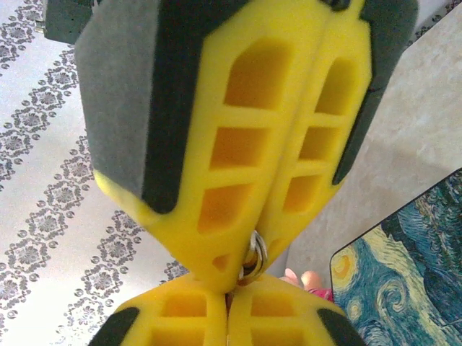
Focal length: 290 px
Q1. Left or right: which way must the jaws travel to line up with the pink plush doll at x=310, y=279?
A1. right

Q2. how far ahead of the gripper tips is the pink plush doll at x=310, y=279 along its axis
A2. 9.2 inches

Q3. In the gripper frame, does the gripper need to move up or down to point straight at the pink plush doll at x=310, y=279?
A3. down

